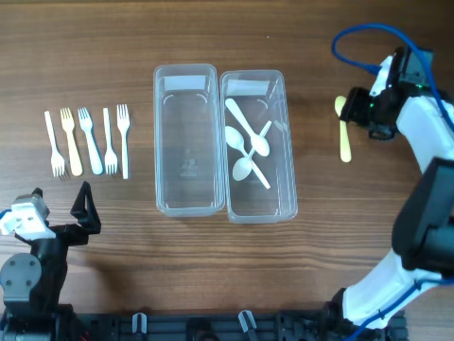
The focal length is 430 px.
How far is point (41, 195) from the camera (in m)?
0.773
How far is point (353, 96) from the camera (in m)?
0.839
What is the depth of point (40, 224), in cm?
68.9
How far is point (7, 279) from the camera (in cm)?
57.8
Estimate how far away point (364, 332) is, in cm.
68.2
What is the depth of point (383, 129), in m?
0.831
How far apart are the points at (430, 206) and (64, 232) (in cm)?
50.3
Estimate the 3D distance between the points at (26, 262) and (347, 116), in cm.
62.6
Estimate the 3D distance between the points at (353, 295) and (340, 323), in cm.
5.2
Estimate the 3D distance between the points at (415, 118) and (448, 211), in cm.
18.0
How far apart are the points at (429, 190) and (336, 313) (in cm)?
31.1
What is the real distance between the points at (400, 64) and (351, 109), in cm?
12.6
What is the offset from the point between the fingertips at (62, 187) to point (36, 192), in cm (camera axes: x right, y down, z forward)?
-4.8, 1.0, 0.4
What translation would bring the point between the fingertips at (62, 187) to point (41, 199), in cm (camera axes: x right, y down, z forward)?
-4.3, 2.3, 1.4
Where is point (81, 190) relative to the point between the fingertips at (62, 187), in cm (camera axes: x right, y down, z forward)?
4.2, 0.5, -3.9
